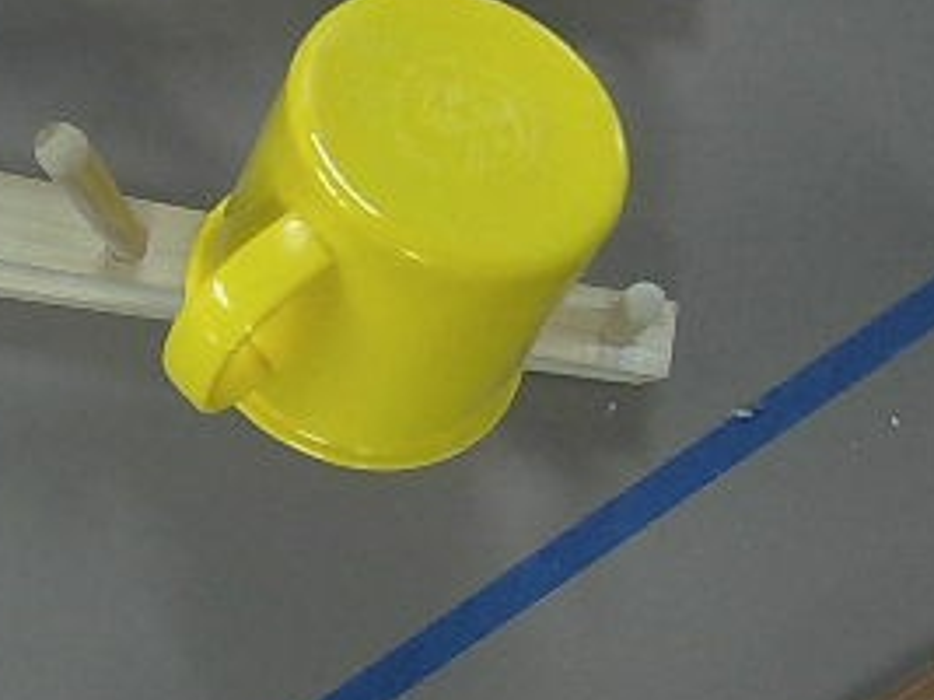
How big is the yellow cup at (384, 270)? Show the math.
Real size ≈ 9.4 cm
Edge pixels: (294, 441), (521, 15)
Apparent size = √((521 − 294)² + (441 − 15)²) = 483 px
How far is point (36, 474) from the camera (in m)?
0.397
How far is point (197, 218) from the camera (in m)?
0.351
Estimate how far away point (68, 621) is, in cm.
39.5
